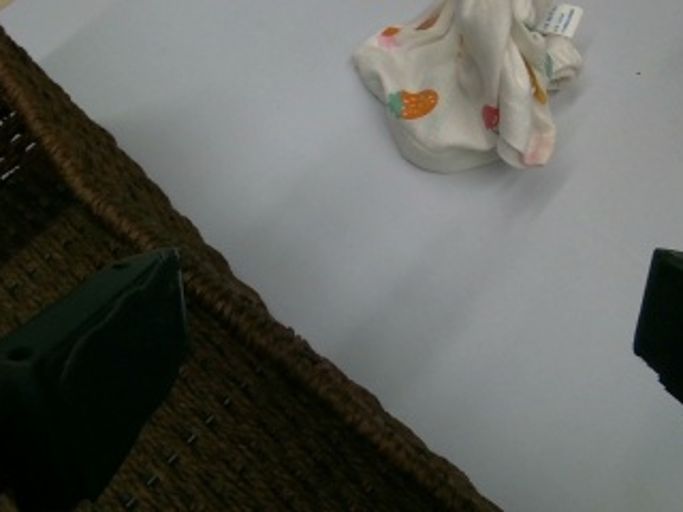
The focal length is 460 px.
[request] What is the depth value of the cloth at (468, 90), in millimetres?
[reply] 235 millimetres
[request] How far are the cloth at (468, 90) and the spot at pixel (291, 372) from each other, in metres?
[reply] 0.181 metres
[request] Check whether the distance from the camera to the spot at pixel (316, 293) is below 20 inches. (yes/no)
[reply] Yes
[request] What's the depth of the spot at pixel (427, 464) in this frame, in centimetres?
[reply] 10.9 centimetres
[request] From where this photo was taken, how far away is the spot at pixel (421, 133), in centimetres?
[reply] 24.6 centimetres
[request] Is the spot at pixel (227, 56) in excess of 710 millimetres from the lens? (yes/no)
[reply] No
